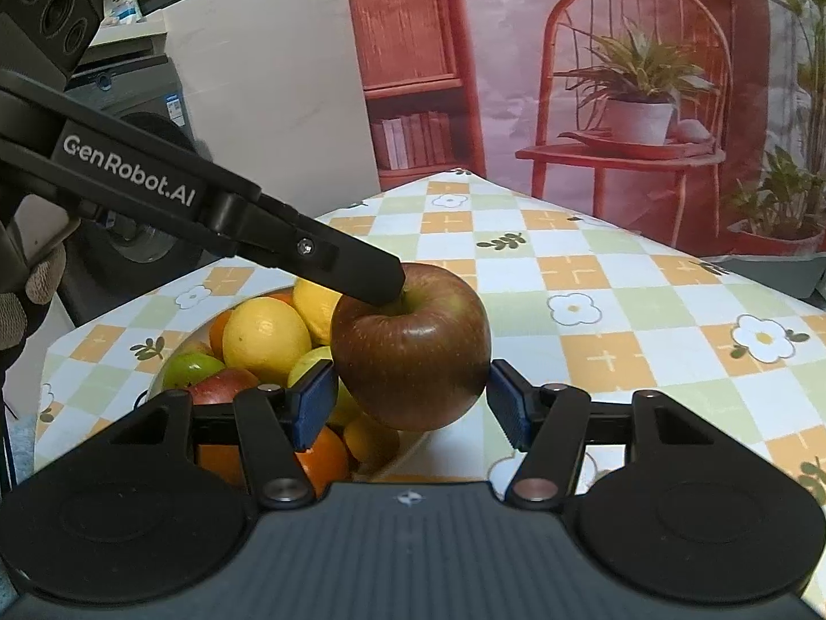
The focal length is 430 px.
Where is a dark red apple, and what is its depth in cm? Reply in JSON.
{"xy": [413, 358], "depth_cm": 12.0}
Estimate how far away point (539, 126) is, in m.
0.73
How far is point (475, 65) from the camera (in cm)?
69.2
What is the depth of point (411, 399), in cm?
12.3
